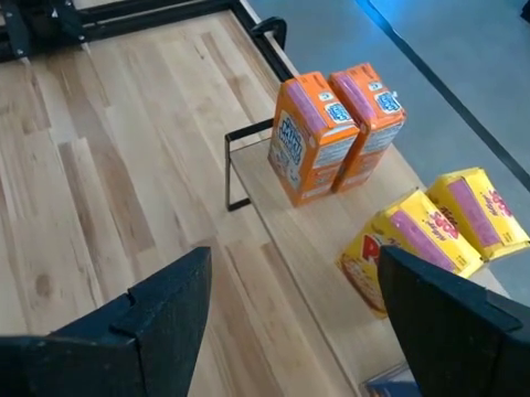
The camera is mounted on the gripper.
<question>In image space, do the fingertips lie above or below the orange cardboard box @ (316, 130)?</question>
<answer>Below.</answer>
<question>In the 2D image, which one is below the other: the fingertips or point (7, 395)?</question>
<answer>Point (7, 395).</answer>
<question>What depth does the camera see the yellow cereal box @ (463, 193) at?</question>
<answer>27.7 cm.</answer>
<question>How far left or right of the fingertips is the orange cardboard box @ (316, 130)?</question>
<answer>Right: 3.1 cm.</answer>
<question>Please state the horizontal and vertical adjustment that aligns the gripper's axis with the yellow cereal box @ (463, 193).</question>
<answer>Right: 14.3 cm, then down: 3.8 cm.</answer>
